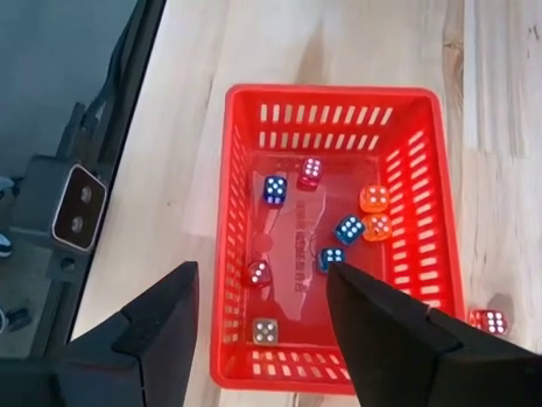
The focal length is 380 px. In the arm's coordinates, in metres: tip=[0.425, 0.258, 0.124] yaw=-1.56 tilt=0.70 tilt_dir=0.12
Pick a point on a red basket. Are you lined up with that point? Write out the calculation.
Red basket: pixel (368, 128)
Going straight down, the gripper lands at: (270, 309)
Offset right in the image ≈ 0.062 m
Offset up in the image ≈ 0.103 m
Image right, in the arm's axes = (cos(yaw), sin(yaw)) = (cos(-1.56), sin(-1.56)) = (0.011, -1.000)
Image up, in the arm's axes = (-sin(yaw), cos(yaw)) = (1.000, 0.011)
Move = offset right × image right + offset up × image up = 0.062 × (0.011, -1.000) + 0.103 × (1.000, 0.011) = (0.104, -0.061) m
Goal = tip + move = (0.425, 0.258) + (0.104, -0.061) = (0.529, 0.197) m
Length of the move = √(0.104² + (-0.061)²) = 0.121 m
Lined up (within 0.02 m)? 0.121 ≥ 0.02, so no
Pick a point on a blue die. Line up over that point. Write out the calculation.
Blue die: pixel (350, 229)
Going straight down, the gripper lands at: (270, 309)
Offset right in the image ≈ 0.048 m
Offset up in the image ≈ 0.044 m
Image right, in the arm's axes = (cos(yaw), sin(yaw)) = (cos(-1.56), sin(-1.56)) = (0.011, -1.000)
Image up, in the arm's axes = (-sin(yaw), cos(yaw)) = (1.000, 0.011)
Move = offset right × image right + offset up × image up = 0.048 × (0.011, -1.000) + 0.044 × (1.000, 0.011) = (0.045, -0.048) m
Goal = tip + move = (0.425, 0.258) + (0.045, -0.048) = (0.470, 0.210) m
Length of the move = √(0.045² + (-0.048)²) = 0.066 m
Lined up before moving (within 0.02 m)? 0.066 ≥ 0.02, so no
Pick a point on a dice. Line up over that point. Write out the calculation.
Dice: pixel (275, 182)
Going straight down, the gripper lands at: (270, 309)
Offset right in the image ≈ 0.005 m
Offset up in the image ≈ 0.075 m
Image right, in the arm's axes = (cos(yaw), sin(yaw)) = (cos(-1.56), sin(-1.56)) = (0.011, -1.000)
Image up, in the arm's axes = (-sin(yaw), cos(yaw)) = (1.000, 0.011)
Move = offset right × image right + offset up × image up = 0.005 × (0.011, -1.000) + 0.075 × (1.000, 0.011) = (0.075, -0.004) m
Goal = tip + move = (0.425, 0.258) + (0.075, -0.004) = (0.500, 0.254) m
Length of the move = √(0.075² + (-0.004)²) = 0.075 m
Lined up before moving (within 0.02 m)? 0.075 ≥ 0.02, so no
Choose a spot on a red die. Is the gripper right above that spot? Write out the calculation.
Red die: pixel (487, 320)
Going straight down, the gripper lands at: (270, 309)
Offset right in the image ≈ 0.121 m
Offset up in the image ≈ -0.008 m
Image right, in the arm's axes = (cos(yaw), sin(yaw)) = (cos(-1.56), sin(-1.56)) = (0.011, -1.000)
Image up, in the arm's axes = (-sin(yaw), cos(yaw)) = (1.000, 0.011)
Move = offset right × image right + offset up × image up = 0.121 × (0.011, -1.000) + (-0.008) × (1.000, 0.011) = (-0.007, -0.121) m
Goal = tip + move = (0.425, 0.258) + (-0.007, -0.121) = (0.418, 0.137) m
Length of the move = √((-0.007)² + (-0.121)²) = 0.121 m
Lined up (within 0.02 m)? 0.121 ≥ 0.02, so no
